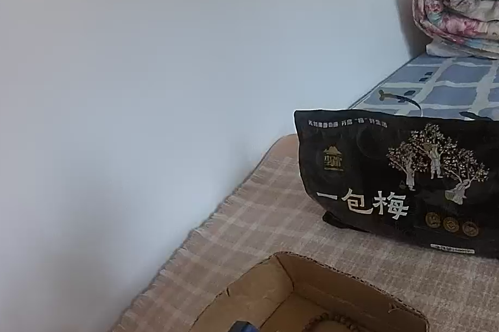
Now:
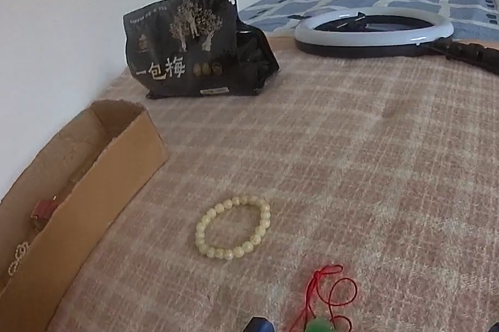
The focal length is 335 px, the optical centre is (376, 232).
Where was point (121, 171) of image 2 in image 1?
out of view
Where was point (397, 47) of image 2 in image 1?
out of view
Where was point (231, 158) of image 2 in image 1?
out of view
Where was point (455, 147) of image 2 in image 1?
out of view
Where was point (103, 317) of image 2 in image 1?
out of view
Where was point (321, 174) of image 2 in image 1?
out of view
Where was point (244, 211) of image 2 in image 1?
out of view
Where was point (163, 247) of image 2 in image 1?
out of view
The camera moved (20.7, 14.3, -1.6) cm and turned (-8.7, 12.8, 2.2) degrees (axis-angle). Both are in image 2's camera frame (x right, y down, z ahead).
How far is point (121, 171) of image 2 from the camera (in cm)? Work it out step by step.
Same point in image 1: out of view, so can't triangulate
Depth by eye ≈ 23.8 cm
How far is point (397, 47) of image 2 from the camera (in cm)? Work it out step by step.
Same point in image 1: out of view, so can't triangulate
Depth by eye ≈ 39.1 cm
